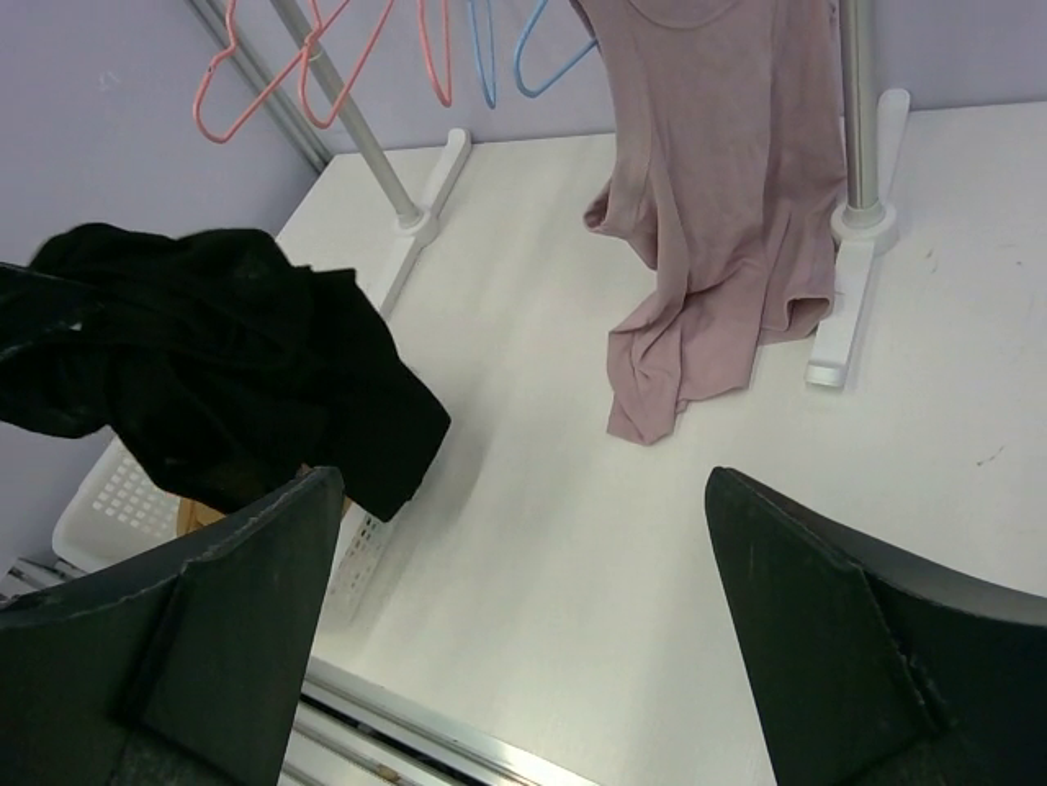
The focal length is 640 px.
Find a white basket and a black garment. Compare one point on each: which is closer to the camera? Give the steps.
White basket: pixel (118, 516), depth ≈ 66.0 cm
Black garment: pixel (238, 367), depth ≈ 37.5 cm
Compare the depths: 37.5 < 66.0
Answer: black garment
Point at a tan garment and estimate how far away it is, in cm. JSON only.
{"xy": [722, 192], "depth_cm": 52.8}
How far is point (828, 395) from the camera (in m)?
0.53
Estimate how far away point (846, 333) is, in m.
0.53
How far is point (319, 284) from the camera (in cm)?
44.0
